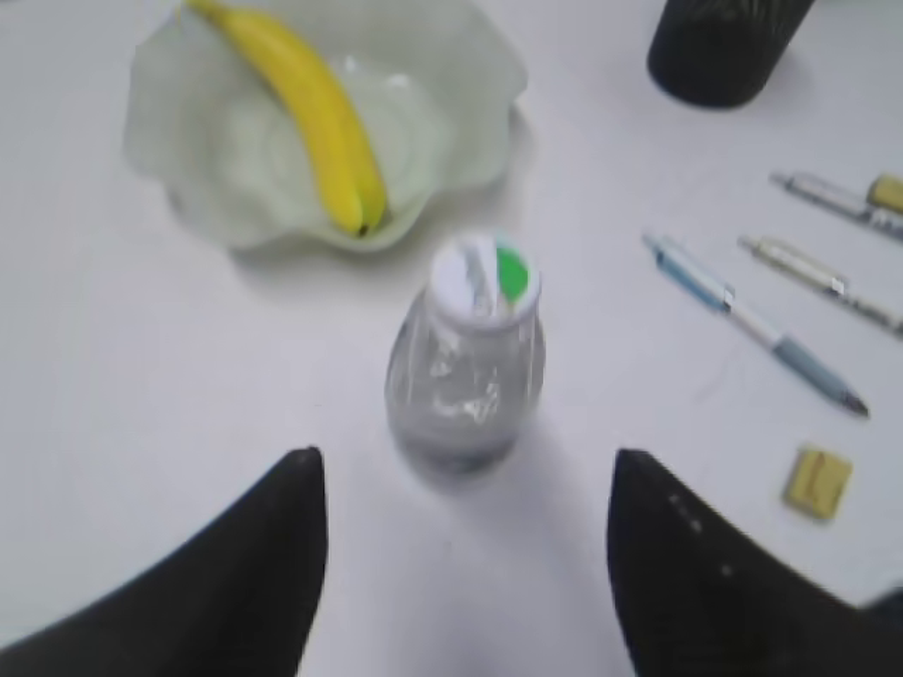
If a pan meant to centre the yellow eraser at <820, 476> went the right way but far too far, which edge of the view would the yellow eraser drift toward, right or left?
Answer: left
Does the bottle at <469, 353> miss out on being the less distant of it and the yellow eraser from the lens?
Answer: no
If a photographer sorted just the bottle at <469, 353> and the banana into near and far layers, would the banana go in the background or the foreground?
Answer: the background
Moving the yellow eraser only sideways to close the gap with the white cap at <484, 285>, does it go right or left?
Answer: left
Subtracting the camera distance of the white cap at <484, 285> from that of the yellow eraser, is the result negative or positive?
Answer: positive
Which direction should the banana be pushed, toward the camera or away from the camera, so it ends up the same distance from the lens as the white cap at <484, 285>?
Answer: toward the camera
